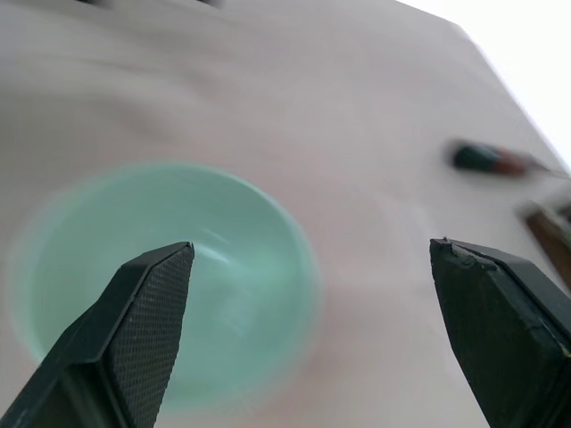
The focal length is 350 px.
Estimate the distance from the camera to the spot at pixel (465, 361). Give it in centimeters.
8.0
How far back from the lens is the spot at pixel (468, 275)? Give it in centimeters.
7.9
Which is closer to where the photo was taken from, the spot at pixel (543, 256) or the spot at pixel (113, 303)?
spot at pixel (113, 303)
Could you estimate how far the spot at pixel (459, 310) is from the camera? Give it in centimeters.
8.4
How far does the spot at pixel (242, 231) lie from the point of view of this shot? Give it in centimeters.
23.2
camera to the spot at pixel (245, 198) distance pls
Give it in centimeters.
23.5
